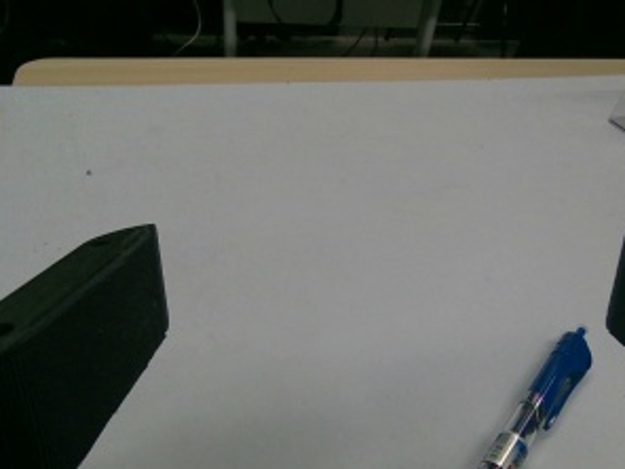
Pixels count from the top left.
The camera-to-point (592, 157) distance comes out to 340 mm.
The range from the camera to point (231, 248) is 235 mm.
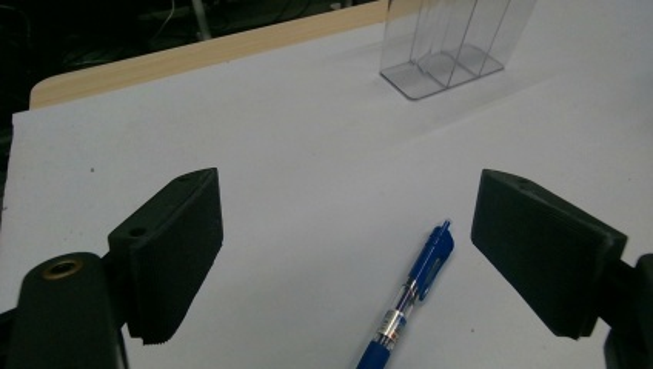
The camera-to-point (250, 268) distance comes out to 211 mm.
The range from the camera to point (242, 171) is 262 mm.
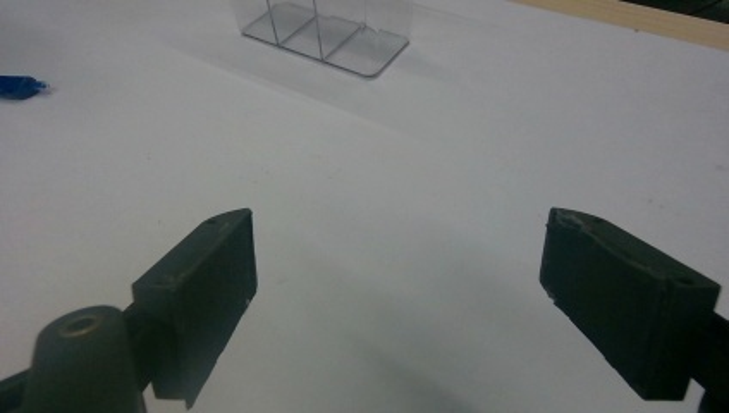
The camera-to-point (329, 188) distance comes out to 204 mm.
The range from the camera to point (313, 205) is 197 mm.
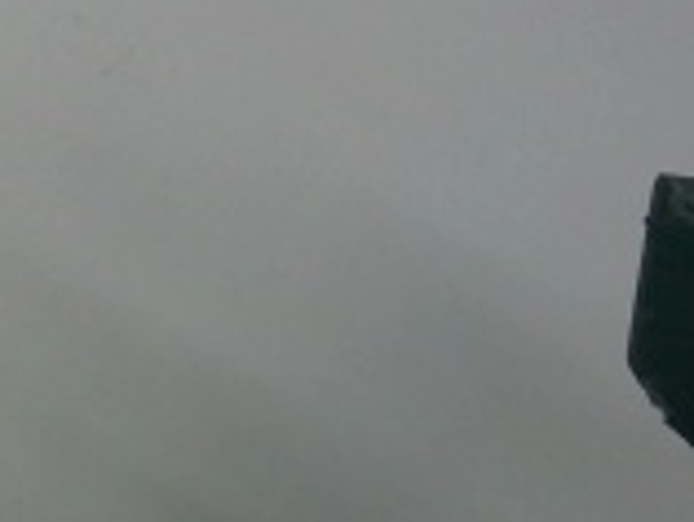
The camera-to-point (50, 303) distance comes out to 168 mm.
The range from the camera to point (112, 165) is 184 mm.
